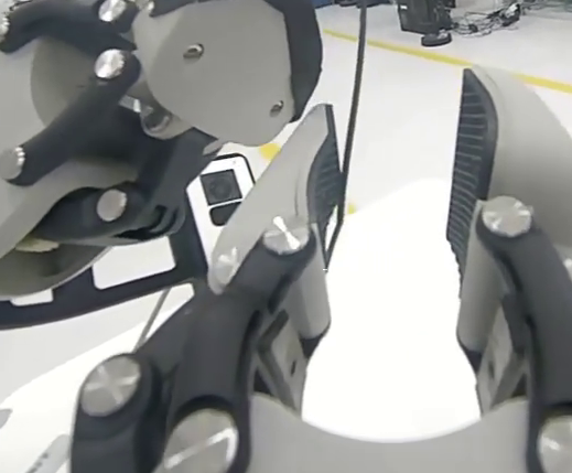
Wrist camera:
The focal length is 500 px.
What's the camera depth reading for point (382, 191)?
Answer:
2.05 meters
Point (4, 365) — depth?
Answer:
1.88 meters
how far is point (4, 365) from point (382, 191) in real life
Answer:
1.35 meters
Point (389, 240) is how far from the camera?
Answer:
0.65 meters
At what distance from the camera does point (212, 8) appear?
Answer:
0.12 meters
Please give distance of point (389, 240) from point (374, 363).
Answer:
0.19 meters
